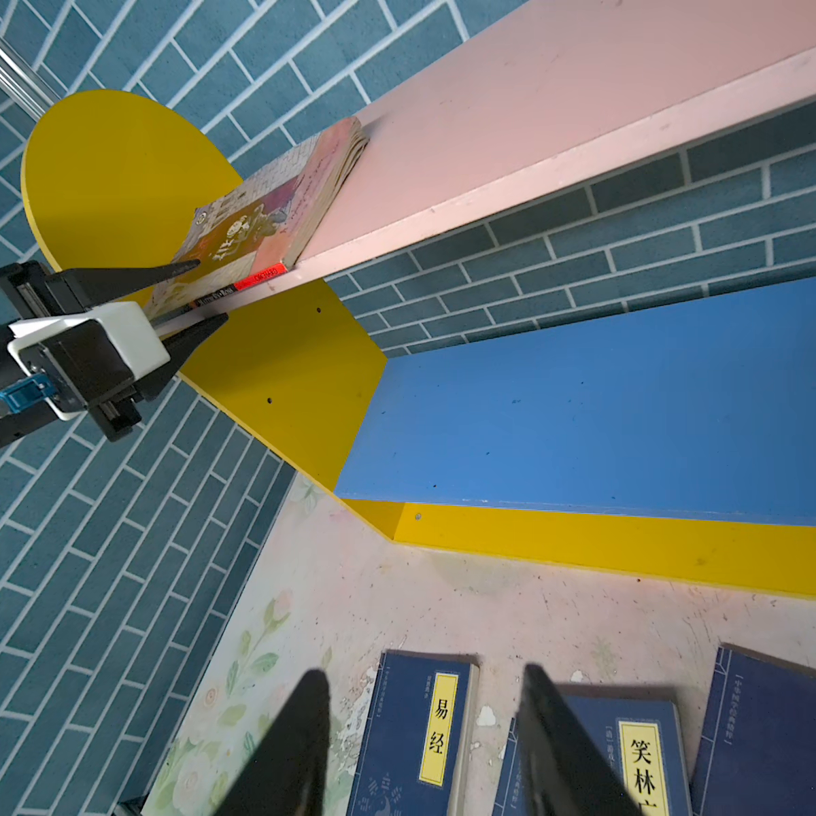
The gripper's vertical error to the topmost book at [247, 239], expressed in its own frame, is 5.2cm up.
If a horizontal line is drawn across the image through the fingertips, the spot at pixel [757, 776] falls below it.
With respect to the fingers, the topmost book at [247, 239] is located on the left.
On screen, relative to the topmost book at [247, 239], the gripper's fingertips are lower.
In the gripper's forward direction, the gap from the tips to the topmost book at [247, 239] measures 26.8cm.
